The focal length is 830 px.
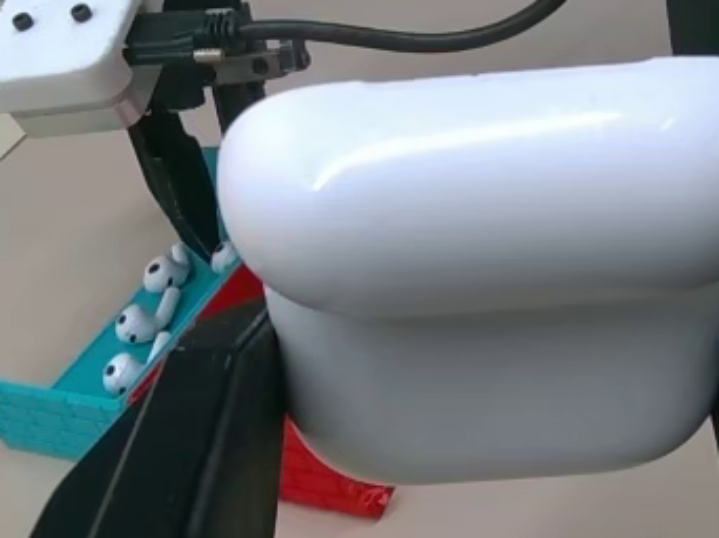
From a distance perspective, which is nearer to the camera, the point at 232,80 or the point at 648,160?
the point at 648,160

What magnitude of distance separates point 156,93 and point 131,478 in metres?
0.214

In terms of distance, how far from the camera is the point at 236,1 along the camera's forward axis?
284 millimetres

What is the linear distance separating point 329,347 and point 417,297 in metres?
0.016

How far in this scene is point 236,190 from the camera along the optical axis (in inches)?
2.88

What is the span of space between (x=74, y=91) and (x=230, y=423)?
0.579ft

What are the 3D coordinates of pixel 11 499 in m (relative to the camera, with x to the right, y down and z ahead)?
(-0.106, 0.071, 0.259)

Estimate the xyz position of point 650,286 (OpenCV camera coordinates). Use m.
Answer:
(0.026, 0.002, 0.072)

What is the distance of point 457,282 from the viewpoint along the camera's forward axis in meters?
0.072

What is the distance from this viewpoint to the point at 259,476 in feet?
0.270

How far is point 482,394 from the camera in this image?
0.087m

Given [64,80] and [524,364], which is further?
[64,80]

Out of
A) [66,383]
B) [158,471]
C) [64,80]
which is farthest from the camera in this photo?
[66,383]

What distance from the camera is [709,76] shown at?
0.233 feet

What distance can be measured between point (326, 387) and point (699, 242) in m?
0.041

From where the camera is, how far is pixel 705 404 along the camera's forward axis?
88mm

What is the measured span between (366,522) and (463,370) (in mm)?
146

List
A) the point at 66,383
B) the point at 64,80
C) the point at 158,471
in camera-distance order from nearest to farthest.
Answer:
the point at 158,471 → the point at 64,80 → the point at 66,383

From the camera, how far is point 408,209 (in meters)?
0.070

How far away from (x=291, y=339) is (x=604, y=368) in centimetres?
3.3

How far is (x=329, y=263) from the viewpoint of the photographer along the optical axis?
0.071m

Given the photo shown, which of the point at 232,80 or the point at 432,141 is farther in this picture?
the point at 232,80

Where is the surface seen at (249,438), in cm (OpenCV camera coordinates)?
(-1.0, 1.6, 7.9)
